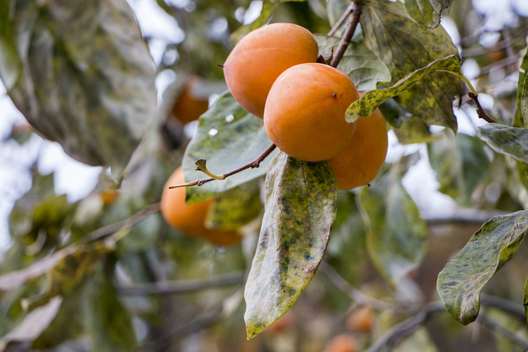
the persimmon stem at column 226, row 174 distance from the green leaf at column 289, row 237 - 59 mm
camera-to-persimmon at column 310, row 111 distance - 447 mm
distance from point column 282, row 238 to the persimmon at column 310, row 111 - 87 mm
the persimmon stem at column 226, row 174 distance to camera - 474 mm
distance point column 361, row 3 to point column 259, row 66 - 101 mm
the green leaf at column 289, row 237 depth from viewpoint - 473 mm
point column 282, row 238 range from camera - 473 mm
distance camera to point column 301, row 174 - 491 mm
